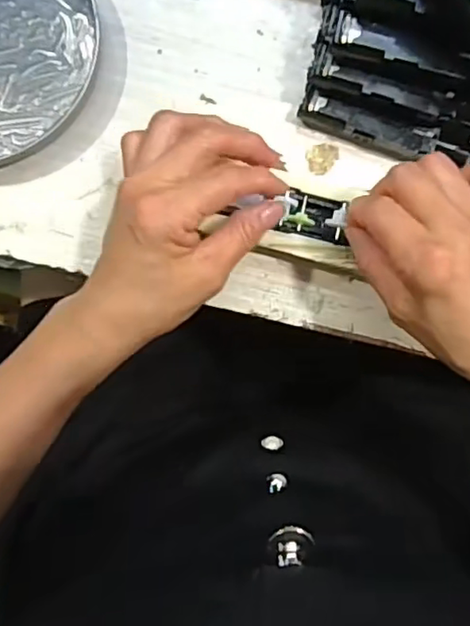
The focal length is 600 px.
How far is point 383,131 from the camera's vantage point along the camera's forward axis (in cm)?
33.0

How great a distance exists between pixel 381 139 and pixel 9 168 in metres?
0.215

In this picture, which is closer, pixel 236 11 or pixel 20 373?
pixel 20 373

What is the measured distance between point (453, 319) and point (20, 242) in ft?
0.793

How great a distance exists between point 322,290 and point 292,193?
62 mm

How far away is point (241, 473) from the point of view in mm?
374

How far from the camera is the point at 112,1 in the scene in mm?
344

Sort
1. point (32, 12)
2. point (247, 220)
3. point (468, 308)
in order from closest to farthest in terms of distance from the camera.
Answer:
point (468, 308) → point (247, 220) → point (32, 12)

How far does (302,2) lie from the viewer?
0.345 m

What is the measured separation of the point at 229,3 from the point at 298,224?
0.475 ft

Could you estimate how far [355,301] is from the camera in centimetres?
35.1

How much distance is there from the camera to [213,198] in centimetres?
27.2

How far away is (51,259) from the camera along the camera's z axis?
353 mm

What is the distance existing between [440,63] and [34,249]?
0.247m

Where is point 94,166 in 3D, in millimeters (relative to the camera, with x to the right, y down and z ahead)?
(-80, -87, 350)

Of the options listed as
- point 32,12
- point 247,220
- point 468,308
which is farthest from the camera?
point 32,12

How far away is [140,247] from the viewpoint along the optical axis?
27.1 cm

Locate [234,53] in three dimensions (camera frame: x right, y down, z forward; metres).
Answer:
(0.001, -0.158, 0.347)

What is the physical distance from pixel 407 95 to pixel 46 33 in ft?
0.694

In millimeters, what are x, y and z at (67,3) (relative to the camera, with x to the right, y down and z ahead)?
(-98, -184, 347)

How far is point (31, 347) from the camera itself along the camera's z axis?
0.307 m

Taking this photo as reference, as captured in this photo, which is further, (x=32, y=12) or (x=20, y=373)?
(x=32, y=12)

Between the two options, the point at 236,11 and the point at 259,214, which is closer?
the point at 259,214
